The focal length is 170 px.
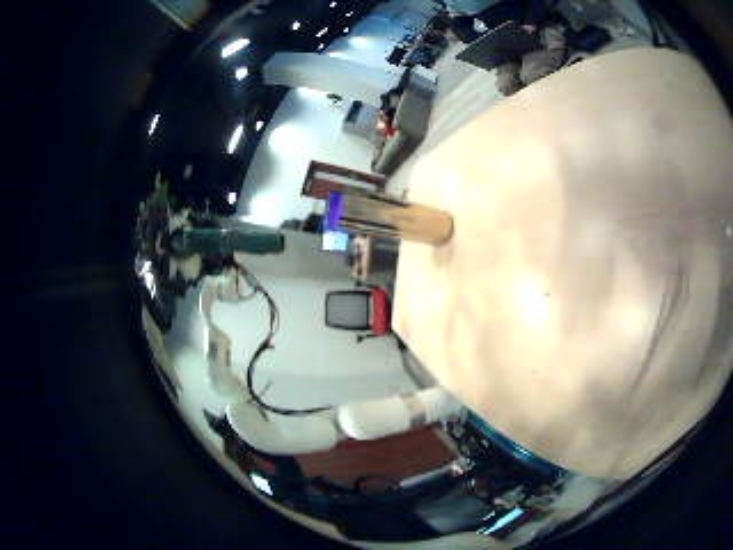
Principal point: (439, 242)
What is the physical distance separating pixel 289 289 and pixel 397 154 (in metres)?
2.899

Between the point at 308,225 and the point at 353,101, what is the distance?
3066mm

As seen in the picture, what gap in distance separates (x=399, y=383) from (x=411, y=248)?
2001 mm

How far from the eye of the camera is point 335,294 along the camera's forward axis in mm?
1717

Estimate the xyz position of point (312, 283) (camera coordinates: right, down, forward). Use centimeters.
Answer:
(-183.2, 58.8, 207.4)

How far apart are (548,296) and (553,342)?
0.073 metres

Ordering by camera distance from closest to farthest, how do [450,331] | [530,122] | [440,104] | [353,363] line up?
[530,122], [450,331], [353,363], [440,104]

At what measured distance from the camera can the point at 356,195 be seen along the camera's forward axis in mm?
333

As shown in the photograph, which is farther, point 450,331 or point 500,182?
point 450,331

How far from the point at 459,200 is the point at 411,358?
6.784 feet

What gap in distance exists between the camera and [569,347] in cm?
18.7

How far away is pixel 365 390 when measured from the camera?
4.643 feet

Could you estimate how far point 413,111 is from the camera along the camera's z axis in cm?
244.4

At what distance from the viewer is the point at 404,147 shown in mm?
2868

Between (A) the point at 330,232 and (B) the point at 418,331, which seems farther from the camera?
(A) the point at 330,232

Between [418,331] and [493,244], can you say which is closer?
[493,244]

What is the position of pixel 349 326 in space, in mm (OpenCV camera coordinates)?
(-1013, 941, 1655)

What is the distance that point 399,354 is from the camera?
6.683 ft

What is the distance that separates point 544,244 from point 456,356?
0.324m

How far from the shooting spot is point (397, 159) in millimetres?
3176

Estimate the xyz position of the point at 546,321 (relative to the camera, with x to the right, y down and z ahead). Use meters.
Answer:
(0.166, 0.125, 0.227)

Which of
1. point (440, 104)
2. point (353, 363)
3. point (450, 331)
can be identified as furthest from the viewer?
point (440, 104)

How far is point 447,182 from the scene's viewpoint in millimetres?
528
